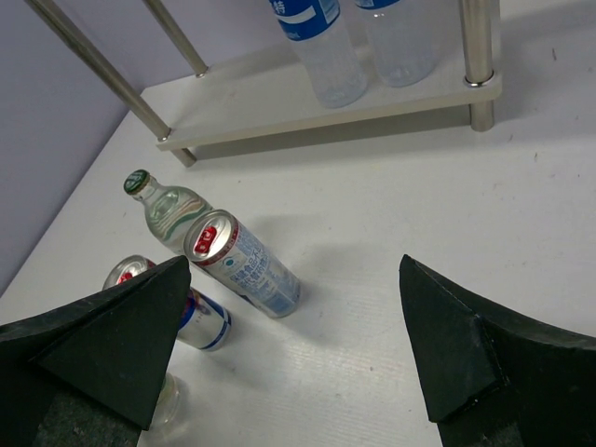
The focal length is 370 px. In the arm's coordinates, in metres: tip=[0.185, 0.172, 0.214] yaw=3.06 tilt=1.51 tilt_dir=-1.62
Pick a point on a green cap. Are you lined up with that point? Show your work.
Green cap: pixel (135, 182)
Where the gripper would land if lowered vertically: (409, 380)
Error right in the image: about -0.191 m
Error up in the image: about 0.154 m
Image right, in the arm's axes = (cos(yaw), sin(yaw)) = (cos(3.06), sin(3.06)) = (-0.997, 0.082)
Image up, in the arm's axes = (-sin(yaw), cos(yaw)) = (-0.082, -0.997)
Move = error right * image right + error up * image up = -0.191 * (-0.997, 0.082) + 0.154 * (-0.082, -0.997) = (0.178, -0.169) m
New position = tip + move = (0.185, 0.172) + (0.178, -0.169) = (0.363, 0.003) m
Distance to move = sqrt(0.178^2 + (-0.169)^2) = 0.245 m
Lined up (within 0.02 m)? 0.245 >= 0.02, so no
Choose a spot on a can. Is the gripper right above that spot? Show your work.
Can: pixel (220, 246)
Where the gripper would land if lowered vertically: (409, 380)
Error right in the image: about -0.109 m
Error up in the image: about 0.084 m
Image right, in the arm's axes = (cos(yaw), sin(yaw)) = (cos(3.06), sin(3.06)) = (-0.997, 0.082)
Image up, in the arm's axes = (-sin(yaw), cos(yaw)) = (-0.082, -0.997)
Move = error right * image right + error up * image up = -0.109 * (-0.997, 0.082) + 0.084 * (-0.082, -0.997) = (0.102, -0.093) m
New position = tip + move = (0.185, 0.172) + (0.102, -0.093) = (0.287, 0.079) m
Distance to move = sqrt(0.102^2 + (-0.093)^2) = 0.138 m
Lined up (within 0.02 m)? 0.138 >= 0.02, so no
